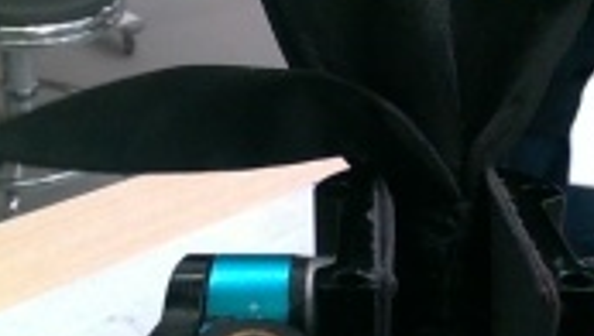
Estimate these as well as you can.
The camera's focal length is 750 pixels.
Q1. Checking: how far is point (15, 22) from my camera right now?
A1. 101.4 centimetres

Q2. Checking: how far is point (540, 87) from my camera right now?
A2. 8.9 centimetres

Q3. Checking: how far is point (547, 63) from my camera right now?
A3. 8.9 centimetres

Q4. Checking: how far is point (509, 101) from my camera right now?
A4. 8.6 centimetres

